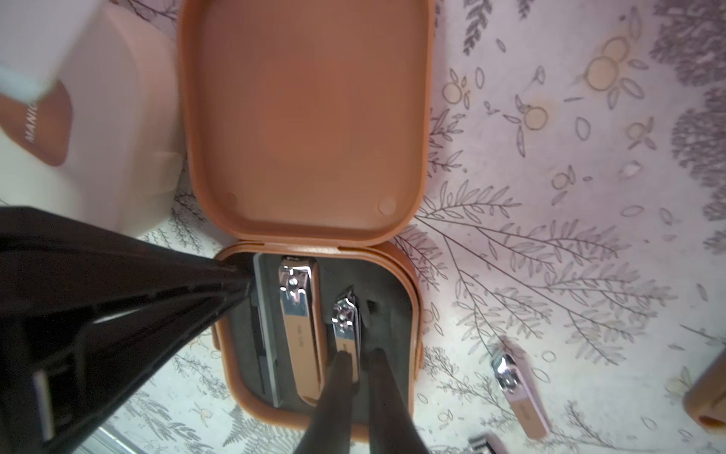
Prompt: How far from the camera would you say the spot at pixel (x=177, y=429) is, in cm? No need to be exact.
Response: 20 centimeters.

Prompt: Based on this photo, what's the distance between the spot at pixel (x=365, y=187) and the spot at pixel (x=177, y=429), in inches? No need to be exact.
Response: 9 inches.

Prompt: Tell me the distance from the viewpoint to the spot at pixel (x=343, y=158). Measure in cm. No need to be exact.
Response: 11 centimeters.

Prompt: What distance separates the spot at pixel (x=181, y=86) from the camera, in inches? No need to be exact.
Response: 4 inches.

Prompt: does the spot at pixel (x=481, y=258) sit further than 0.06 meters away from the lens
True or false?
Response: True.

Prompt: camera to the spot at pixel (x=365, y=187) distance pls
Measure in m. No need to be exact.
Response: 0.11 meters.

